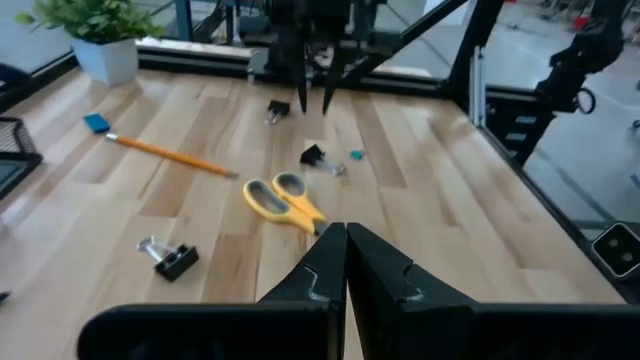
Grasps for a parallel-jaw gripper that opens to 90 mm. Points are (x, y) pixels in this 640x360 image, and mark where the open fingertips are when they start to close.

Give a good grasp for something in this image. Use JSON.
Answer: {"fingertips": [[161, 252], [193, 275]]}

